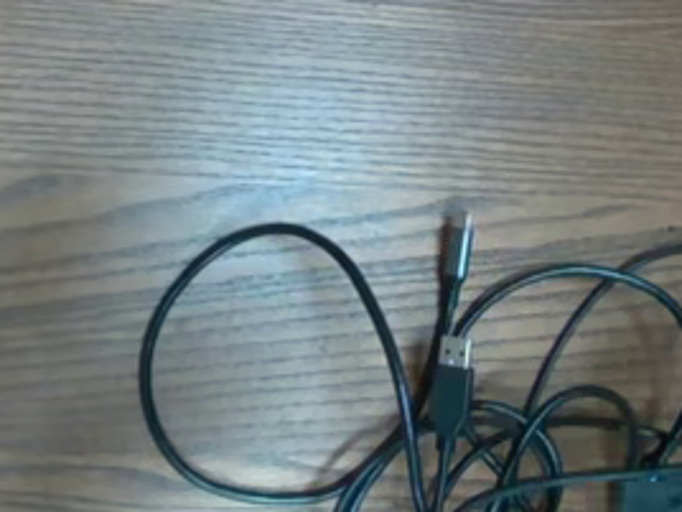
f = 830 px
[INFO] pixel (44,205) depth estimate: 0.340 metres
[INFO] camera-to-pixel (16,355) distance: 0.337 metres
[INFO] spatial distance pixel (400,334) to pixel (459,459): 0.065 metres
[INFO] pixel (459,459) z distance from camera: 0.384 metres
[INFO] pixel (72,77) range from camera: 0.342 metres
